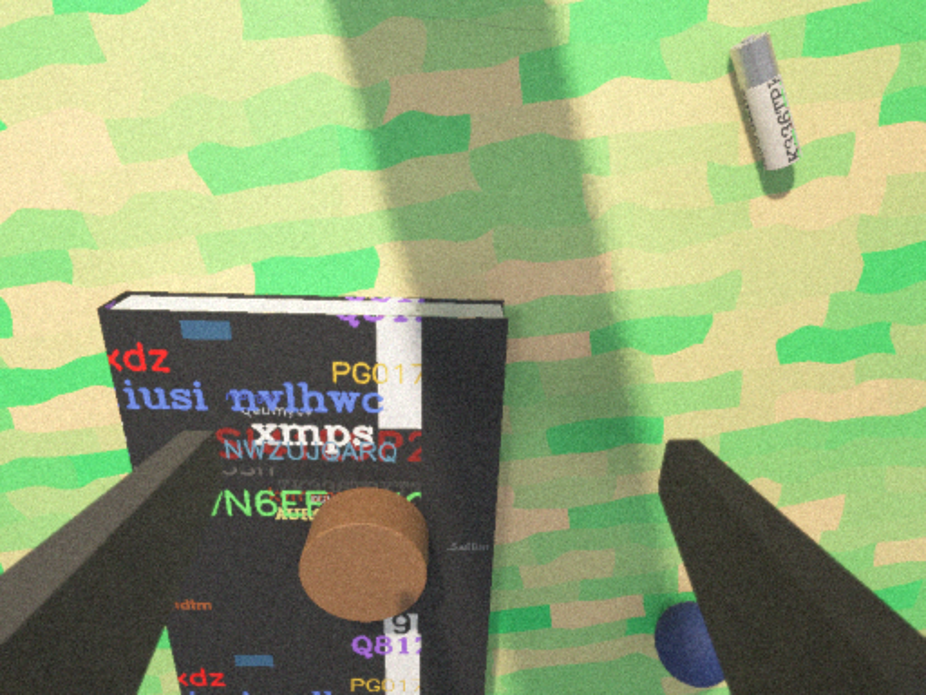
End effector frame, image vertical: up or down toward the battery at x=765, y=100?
Up
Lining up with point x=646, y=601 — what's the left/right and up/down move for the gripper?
Right 11.3 centimeters / down 20.4 centimeters
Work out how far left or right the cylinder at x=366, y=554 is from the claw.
Left 3.7 centimeters
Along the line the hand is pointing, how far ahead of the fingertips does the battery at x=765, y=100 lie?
14.1 centimeters
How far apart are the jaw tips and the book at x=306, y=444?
16.2 centimeters
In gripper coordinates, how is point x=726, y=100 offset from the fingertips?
Right 11.3 centimeters / up 6.4 centimeters / forward 15.5 centimeters
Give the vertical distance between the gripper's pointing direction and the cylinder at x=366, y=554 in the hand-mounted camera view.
Down 11.9 centimeters
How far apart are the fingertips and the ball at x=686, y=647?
26.0 centimeters
